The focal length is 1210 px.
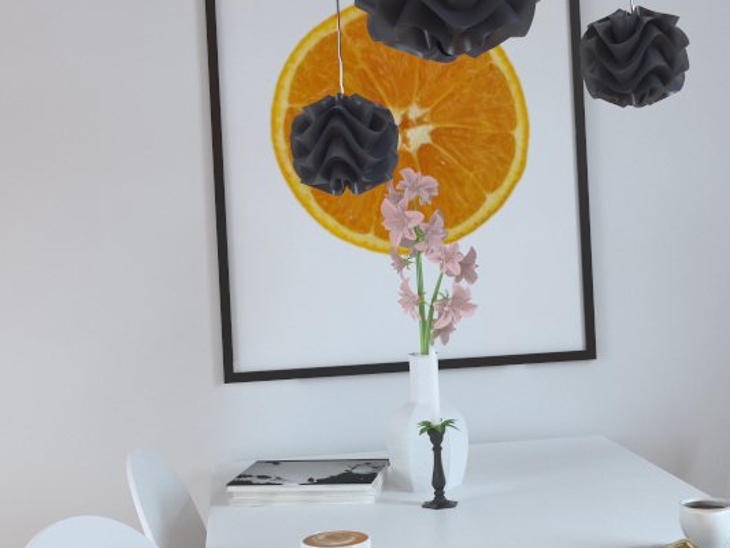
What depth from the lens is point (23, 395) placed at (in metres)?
2.52

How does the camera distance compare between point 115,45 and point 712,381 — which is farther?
point 712,381

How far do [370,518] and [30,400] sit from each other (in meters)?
0.88

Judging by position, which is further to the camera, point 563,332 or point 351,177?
point 563,332

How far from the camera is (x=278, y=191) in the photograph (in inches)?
100

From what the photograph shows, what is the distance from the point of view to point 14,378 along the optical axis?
251 centimetres

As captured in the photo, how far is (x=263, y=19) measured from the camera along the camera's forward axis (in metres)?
2.53

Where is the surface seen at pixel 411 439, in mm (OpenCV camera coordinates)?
(82, 291, 2153)

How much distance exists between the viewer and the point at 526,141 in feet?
8.53

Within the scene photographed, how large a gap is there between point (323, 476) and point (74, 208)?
2.64 ft

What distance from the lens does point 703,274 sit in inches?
105

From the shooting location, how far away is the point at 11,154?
8.18ft

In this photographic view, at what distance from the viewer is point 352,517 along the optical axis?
6.61ft

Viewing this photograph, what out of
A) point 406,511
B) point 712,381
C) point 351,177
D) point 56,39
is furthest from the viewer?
point 712,381

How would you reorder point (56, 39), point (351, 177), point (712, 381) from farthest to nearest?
point (712, 381), point (56, 39), point (351, 177)

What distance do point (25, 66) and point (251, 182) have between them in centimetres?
52

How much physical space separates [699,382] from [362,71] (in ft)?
3.30

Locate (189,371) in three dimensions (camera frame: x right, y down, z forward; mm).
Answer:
(-366, 204, 2550)

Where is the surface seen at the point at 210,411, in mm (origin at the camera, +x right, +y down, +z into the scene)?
(-324, 287, 2558)

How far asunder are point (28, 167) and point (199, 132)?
14.0 inches

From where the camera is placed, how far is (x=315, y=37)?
254 centimetres

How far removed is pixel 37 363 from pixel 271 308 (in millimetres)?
492

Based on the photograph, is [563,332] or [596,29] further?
[563,332]
